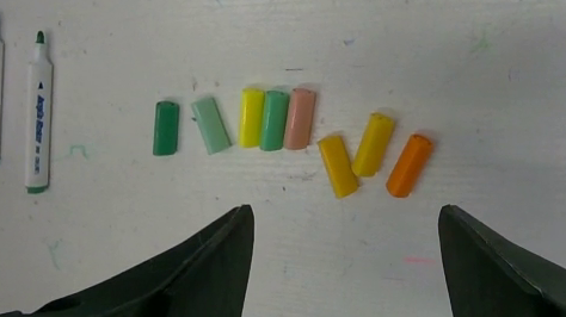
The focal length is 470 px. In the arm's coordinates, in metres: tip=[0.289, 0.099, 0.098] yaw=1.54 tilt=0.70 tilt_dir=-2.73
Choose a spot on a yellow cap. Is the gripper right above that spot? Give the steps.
Yellow cap: at (379, 132)
Going straight down, the gripper lands at: (409, 128)
Gap right in the picture ≈ -0.013 m
Gap up in the picture ≈ -0.001 m
Picture right, in the arm's axes = (cos(yaw), sin(yaw)) = (cos(1.54), sin(1.54)) = (0.031, 1.000)
Picture up, in the arm's axes = (-sin(yaw), cos(yaw)) = (-1.000, 0.031)
Move = gap right × picture right + gap up × picture up = -0.013 × (0.031, 1.000) + (-0.001) × (-1.000, 0.031) = (0.001, -0.013) m
Target = tip + move = (0.289, 0.099) + (0.001, -0.013) = (0.290, 0.086) m
Length of the move = √(0.001² + (-0.013)²) = 0.013 m
Lined up (within 0.02 m)? 0.013 < 0.02, so yes
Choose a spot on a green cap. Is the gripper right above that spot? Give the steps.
Green cap: at (166, 111)
Going straight down, the gripper lands at: (409, 128)
Gap right in the picture ≈ -0.138 m
Gap up in the picture ≈ 0.000 m
Picture right, in the arm's axes = (cos(yaw), sin(yaw)) = (cos(1.54), sin(1.54)) = (0.031, 1.000)
Picture up, in the arm's axes = (-sin(yaw), cos(yaw)) = (-1.000, 0.031)
Move = gap right × picture right + gap up × picture up = -0.138 × (0.031, 1.000) + 0.000 × (-1.000, 0.031) = (-0.004, -0.138) m
Target = tip + move = (0.289, 0.099) + (-0.004, -0.138) = (0.285, -0.039) m
Length of the move = √((-0.004)² + (-0.138)²) = 0.138 m
Lined up (within 0.02 m)? 0.138 ≥ 0.02, so no
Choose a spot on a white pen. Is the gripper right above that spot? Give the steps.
White pen: at (38, 69)
Going straight down, the gripper lands at: (409, 128)
Gap right in the picture ≈ -0.232 m
Gap up in the picture ≈ 0.021 m
Picture right, in the arm's axes = (cos(yaw), sin(yaw)) = (cos(1.54), sin(1.54)) = (0.031, 1.000)
Picture up, in the arm's axes = (-sin(yaw), cos(yaw)) = (-1.000, 0.031)
Move = gap right × picture right + gap up × picture up = -0.232 × (0.031, 1.000) + 0.021 × (-1.000, 0.031) = (-0.028, -0.231) m
Target = tip + move = (0.289, 0.099) + (-0.028, -0.231) = (0.261, -0.132) m
Length of the move = √((-0.028)² + (-0.231)²) = 0.233 m
Lined up (within 0.02 m)? 0.233 ≥ 0.02, so no
